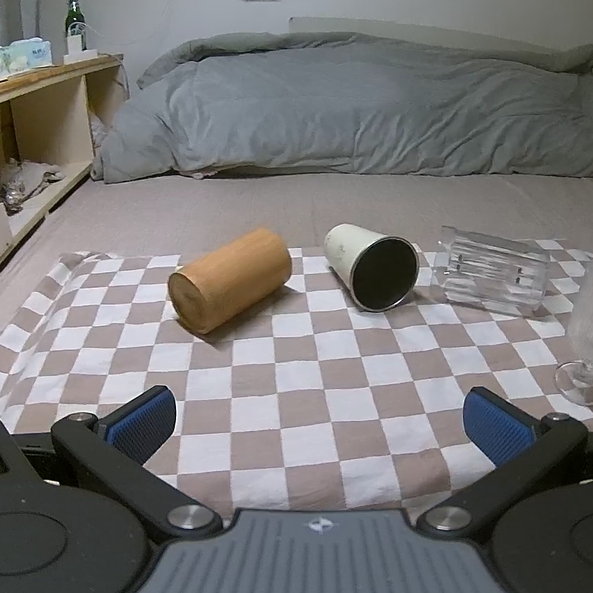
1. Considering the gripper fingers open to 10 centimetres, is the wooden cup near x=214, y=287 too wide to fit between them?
No.
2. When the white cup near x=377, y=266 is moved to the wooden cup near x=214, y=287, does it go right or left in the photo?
left
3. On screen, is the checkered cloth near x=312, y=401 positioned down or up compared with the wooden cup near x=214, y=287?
down
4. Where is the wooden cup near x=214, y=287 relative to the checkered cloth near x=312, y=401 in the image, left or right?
left
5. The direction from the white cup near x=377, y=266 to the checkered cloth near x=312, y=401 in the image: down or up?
down
